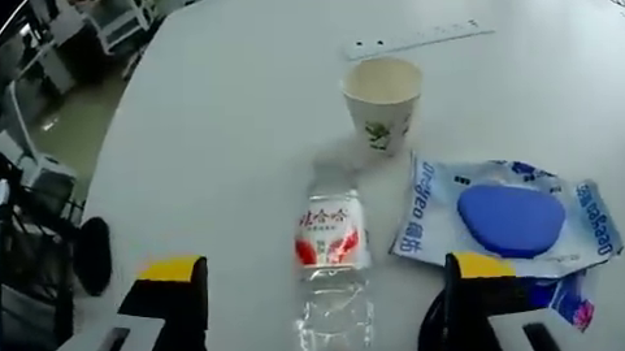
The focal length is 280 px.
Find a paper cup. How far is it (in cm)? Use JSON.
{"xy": [380, 87], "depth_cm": 26.3}
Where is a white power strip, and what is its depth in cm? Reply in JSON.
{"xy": [365, 46], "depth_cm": 40.9}
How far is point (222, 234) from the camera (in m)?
0.24
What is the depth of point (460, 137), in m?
0.27
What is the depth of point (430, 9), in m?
0.47
